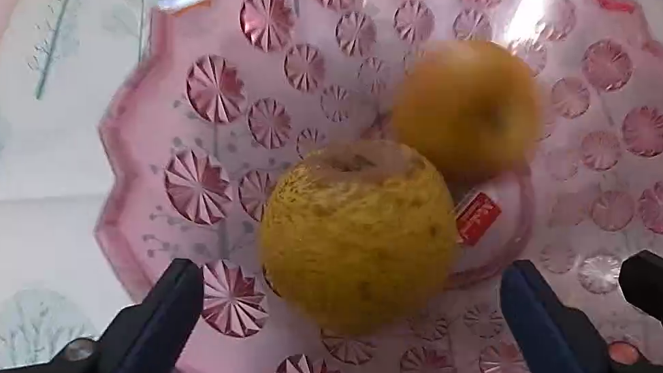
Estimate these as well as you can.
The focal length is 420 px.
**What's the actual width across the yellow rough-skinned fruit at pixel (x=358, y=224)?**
6.5cm

